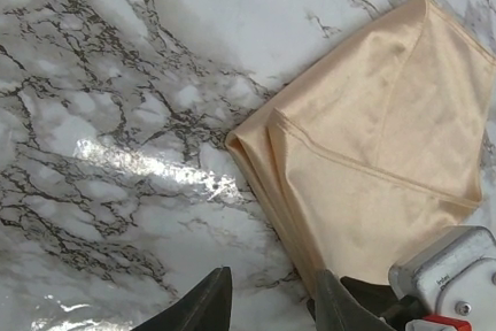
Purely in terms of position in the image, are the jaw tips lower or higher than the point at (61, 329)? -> higher
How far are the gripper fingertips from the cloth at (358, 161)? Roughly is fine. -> 23 centimeters
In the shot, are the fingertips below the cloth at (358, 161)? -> yes
